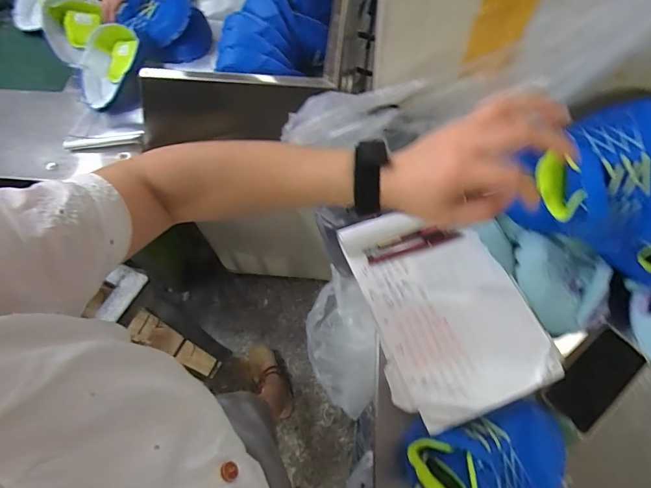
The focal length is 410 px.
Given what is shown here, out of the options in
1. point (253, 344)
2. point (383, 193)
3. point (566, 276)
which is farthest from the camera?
point (253, 344)

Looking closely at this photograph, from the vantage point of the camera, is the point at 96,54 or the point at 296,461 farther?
the point at 296,461

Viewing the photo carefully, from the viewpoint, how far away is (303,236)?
46.94 inches

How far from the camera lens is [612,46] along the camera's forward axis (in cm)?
41.8

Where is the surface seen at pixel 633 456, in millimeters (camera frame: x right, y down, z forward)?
(505, 349, 675)

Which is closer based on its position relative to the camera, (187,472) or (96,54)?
(187,472)

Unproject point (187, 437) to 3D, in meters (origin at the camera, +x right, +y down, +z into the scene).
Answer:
(-0.092, 0.129, 0.275)

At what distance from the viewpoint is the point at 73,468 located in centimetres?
22.0

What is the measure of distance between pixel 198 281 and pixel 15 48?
0.854 meters

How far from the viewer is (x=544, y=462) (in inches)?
18.45

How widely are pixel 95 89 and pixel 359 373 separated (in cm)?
89.7

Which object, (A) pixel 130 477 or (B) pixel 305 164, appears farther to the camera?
(B) pixel 305 164

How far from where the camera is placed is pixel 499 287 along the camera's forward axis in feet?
1.771

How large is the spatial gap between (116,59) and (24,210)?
85.9 cm

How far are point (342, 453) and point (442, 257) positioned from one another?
0.935m

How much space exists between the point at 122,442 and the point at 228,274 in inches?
50.84

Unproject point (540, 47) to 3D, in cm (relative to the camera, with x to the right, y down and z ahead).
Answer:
(23.5, -21.6, 45.0)

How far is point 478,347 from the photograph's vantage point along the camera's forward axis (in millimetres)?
522

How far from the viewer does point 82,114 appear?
96.2 cm

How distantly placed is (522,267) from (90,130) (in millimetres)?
909

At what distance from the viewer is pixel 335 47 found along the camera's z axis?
70.0cm

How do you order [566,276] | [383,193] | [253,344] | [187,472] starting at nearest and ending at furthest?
[187,472] → [383,193] → [566,276] → [253,344]

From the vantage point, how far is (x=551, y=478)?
1.498ft
